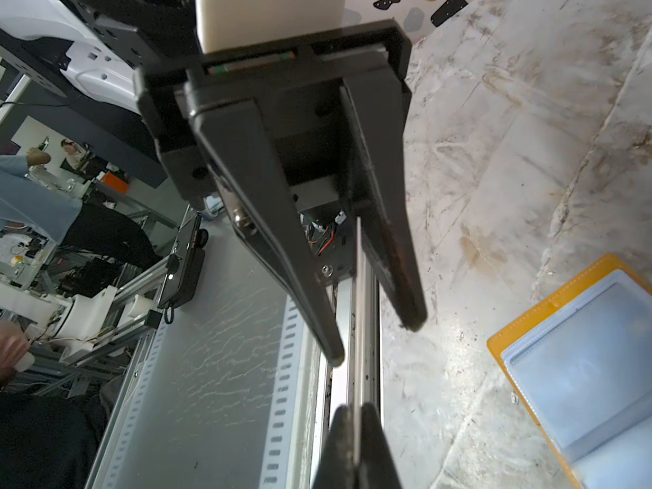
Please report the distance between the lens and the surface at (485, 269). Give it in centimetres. It's about 29.1 centimetres away.
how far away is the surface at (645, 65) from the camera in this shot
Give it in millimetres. I'd say 259 millimetres.
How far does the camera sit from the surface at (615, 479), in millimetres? 183 millimetres.
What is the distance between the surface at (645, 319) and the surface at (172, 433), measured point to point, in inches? approx 21.5 inches
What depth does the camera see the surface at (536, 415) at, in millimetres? Roughly 217 millimetres.
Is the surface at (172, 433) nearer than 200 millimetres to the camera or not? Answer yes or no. No
